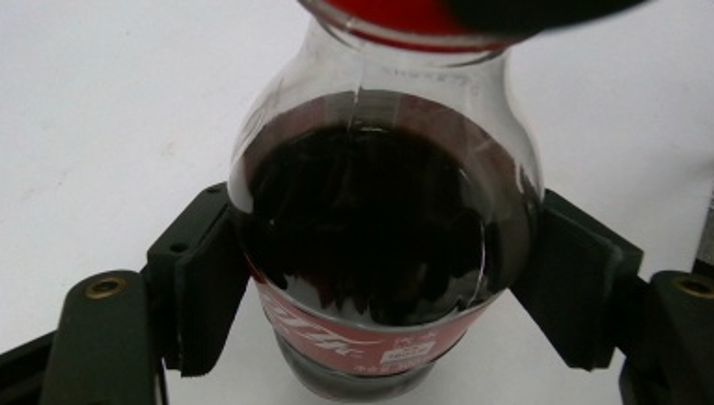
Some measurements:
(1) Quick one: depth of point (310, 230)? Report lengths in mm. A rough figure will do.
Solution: around 71 mm
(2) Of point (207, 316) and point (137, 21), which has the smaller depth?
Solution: point (207, 316)
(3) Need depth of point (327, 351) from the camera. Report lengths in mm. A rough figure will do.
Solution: around 91 mm
